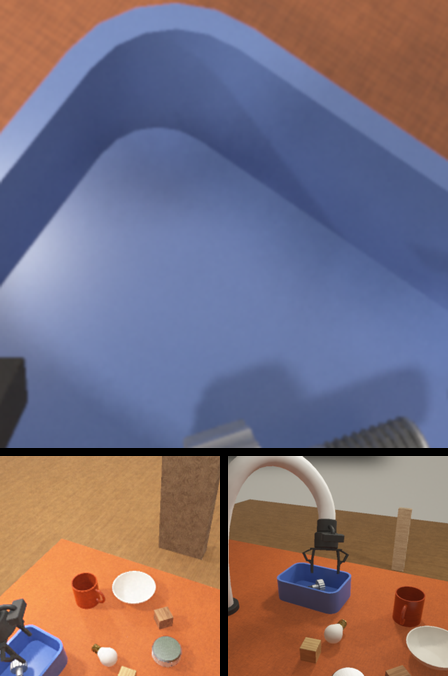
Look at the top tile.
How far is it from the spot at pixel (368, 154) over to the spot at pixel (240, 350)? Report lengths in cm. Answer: 8.9cm
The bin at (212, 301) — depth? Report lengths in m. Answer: 0.214m
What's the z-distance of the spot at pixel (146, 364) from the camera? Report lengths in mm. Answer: 206mm
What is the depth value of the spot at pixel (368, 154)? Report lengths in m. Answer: 0.160m
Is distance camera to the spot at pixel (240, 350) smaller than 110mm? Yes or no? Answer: no
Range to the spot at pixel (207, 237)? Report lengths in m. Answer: 0.217m
